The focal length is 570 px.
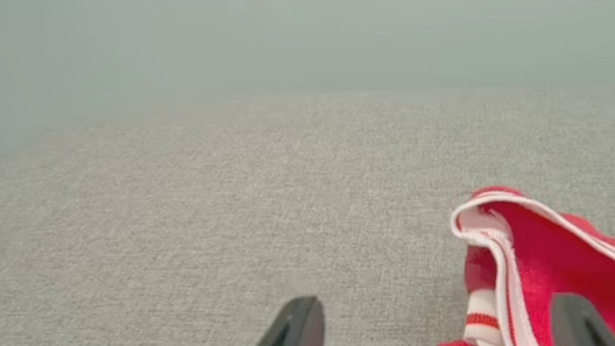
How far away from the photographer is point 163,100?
0.815 m

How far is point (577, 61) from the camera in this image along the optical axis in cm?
64.8

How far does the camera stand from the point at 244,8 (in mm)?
726

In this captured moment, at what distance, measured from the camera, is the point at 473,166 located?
299 mm

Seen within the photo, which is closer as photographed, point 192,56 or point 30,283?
point 30,283

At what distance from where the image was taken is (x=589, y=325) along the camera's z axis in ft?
0.270

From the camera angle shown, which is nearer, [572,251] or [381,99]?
[572,251]

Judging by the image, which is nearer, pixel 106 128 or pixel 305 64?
pixel 106 128

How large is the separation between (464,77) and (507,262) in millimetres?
570

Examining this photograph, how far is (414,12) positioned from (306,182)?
0.424 meters

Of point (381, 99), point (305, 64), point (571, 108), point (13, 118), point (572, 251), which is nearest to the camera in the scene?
point (572, 251)

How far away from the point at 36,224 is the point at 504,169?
246mm

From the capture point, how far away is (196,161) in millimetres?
367

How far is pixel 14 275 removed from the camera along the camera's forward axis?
0.292 metres

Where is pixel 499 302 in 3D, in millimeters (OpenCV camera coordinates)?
(52, 35, 148)

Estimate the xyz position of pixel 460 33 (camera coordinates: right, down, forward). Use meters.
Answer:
(0.176, -0.163, 0.671)

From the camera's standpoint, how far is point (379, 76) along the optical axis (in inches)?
28.41

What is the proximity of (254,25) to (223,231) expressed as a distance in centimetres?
48.7

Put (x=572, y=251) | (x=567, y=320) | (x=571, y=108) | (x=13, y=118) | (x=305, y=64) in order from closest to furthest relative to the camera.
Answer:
1. (x=567, y=320)
2. (x=572, y=251)
3. (x=571, y=108)
4. (x=305, y=64)
5. (x=13, y=118)

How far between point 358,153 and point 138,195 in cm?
12.1

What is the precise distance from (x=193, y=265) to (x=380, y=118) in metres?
0.175

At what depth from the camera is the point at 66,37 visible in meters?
0.804

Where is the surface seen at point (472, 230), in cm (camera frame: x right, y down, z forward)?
(4.8, 1.6, 16.3)
